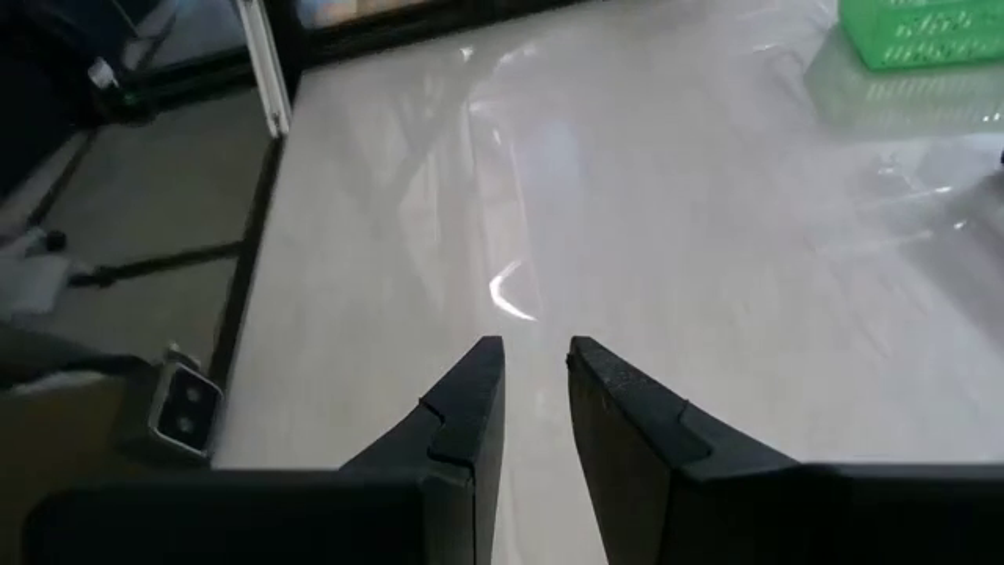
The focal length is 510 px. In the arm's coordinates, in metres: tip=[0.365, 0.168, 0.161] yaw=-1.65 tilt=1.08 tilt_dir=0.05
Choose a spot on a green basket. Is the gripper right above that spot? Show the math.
Green basket: pixel (912, 33)
Spot straight below the gripper: (605, 543)
Offset right in the image ≈ 0.265 m
Offset up in the image ≈ 0.314 m
Image right, in the arm's axes = (cos(yaw), sin(yaw)) = (cos(-1.65), sin(-1.65)) = (-0.079, -0.997)
Image up, in the arm's axes = (-sin(yaw), cos(yaw)) = (0.997, -0.079)
Move = offset right × image right + offset up × image up = 0.265 × (-0.079, -0.997) + 0.314 × (0.997, -0.079) = (0.292, -0.289) m
Goal = tip + move = (0.365, 0.168) + (0.292, -0.289) = (0.657, -0.121) m
Distance to move = √(0.292² + (-0.289)²) = 0.411 m
Lined up (within 0.02 m)? 0.411 ≥ 0.02, so no
